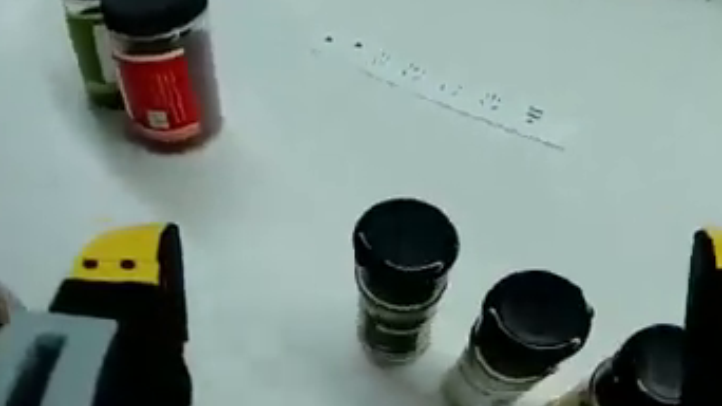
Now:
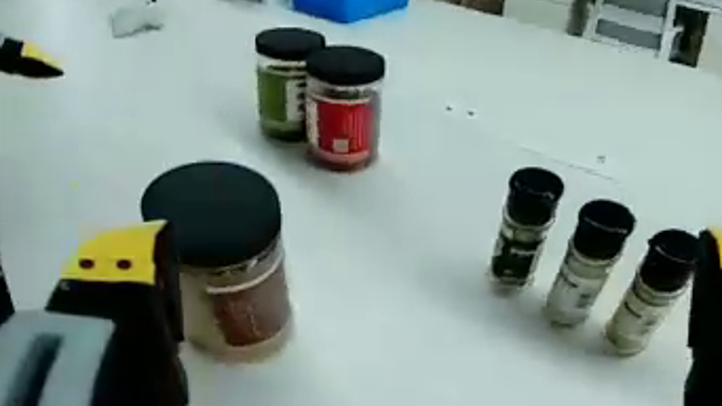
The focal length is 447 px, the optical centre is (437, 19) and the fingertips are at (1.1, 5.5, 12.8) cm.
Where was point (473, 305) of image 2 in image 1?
[341, 387]
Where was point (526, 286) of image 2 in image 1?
[414, 358]
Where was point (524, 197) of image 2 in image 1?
[384, 275]
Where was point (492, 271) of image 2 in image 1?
[363, 337]
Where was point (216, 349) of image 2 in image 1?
out of view
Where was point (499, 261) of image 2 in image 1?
[367, 332]
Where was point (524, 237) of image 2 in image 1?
[397, 317]
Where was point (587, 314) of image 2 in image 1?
out of view
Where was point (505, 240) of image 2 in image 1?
[369, 316]
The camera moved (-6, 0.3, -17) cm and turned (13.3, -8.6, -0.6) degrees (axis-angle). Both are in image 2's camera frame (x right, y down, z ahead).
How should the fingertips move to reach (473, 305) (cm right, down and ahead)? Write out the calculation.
Match in image 1: (341, 387)
Lens distortion: too large to triangulate
Depth ≈ 30.0 cm
Right of the camera ≈ 2.9 cm
Down from the camera ≈ 22.6 cm
Offset = (right, down, depth) - fingertips = (2.9, 22.6, 30.0) - (1.1, 5.5, 12.8) = (1.8, 17.1, 17.2) cm
If I closed now, would that point be between the fingertips? no
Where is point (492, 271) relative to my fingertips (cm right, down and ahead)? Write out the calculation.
Match in image 1: (363, 337)
Lens distortion: too large to triangulate
Depth ≈ 32.1 cm
Right of the camera ≈ 4.5 cm
Down from the camera ≈ 20.5 cm
Offset = (right, down, depth) - fingertips = (4.5, 20.5, 32.1) - (1.1, 5.5, 12.8) = (3.4, 15.0, 19.3) cm
If I closed now, would that point be between the fingertips? no
